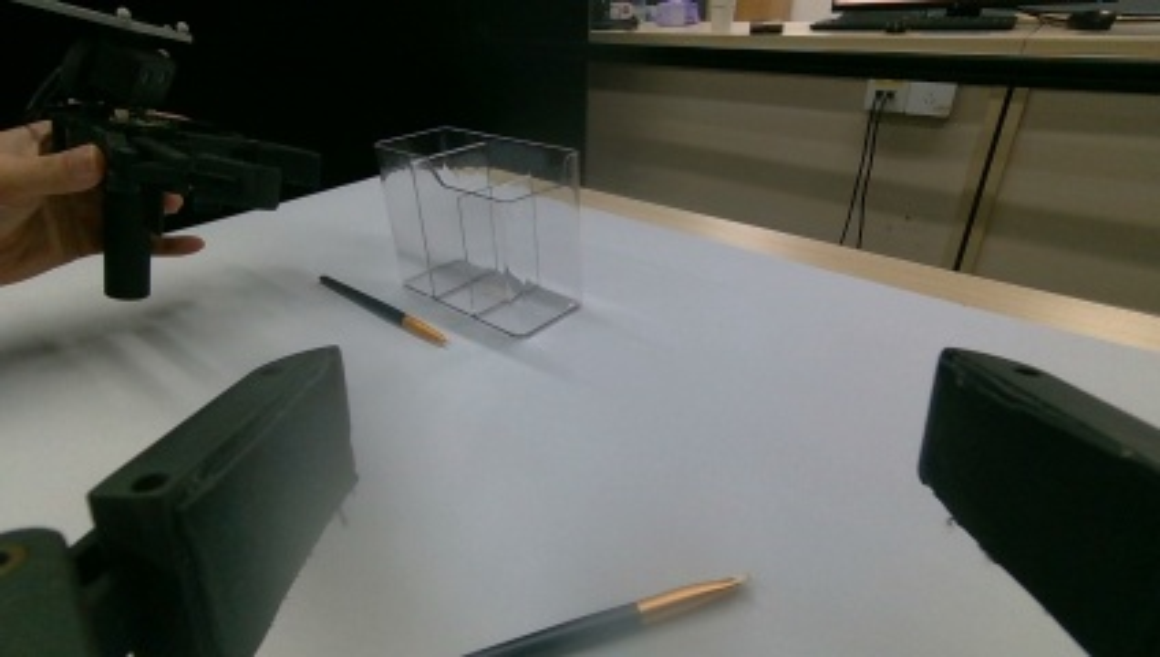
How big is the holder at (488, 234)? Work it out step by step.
Physical size ≈ 13.1 cm
Opposite edges: (476, 131), (481, 326)
Size in pixels = sqrt((481 - 476)^2 + (326 - 131)^2) = 195 px
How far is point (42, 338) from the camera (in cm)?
37.9
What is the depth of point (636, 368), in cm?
32.9
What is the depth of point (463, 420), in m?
0.293
